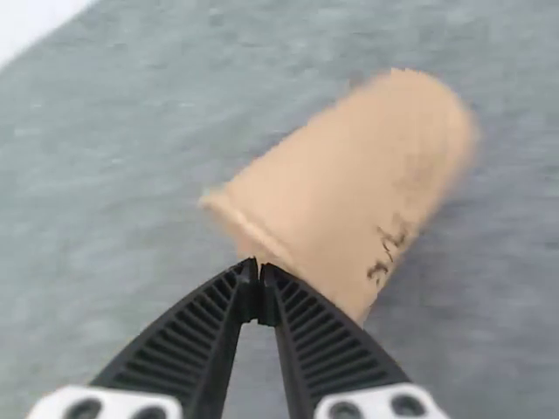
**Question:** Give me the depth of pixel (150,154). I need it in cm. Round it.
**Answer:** 22

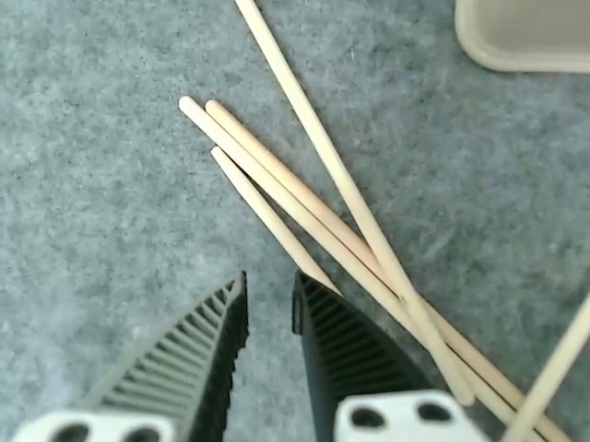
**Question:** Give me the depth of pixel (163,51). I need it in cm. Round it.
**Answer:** 16

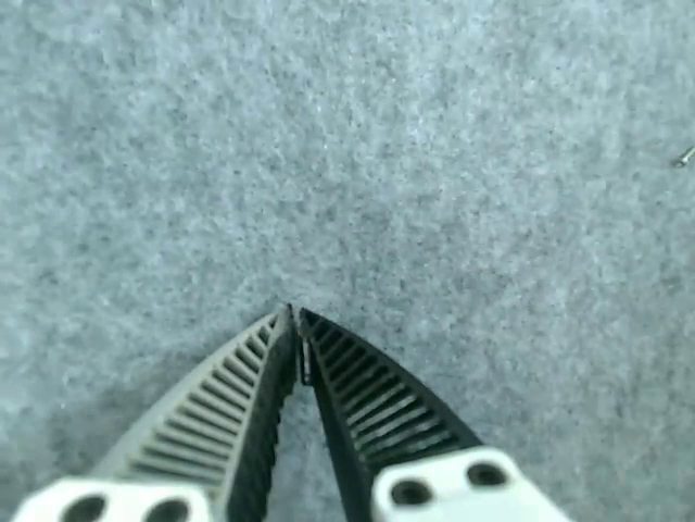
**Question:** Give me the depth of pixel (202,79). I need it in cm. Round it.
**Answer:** 13

